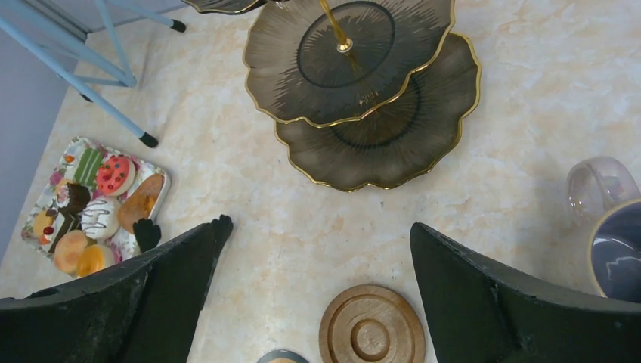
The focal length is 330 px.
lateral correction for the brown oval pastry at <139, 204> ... left
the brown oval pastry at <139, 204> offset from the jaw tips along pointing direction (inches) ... 8.5
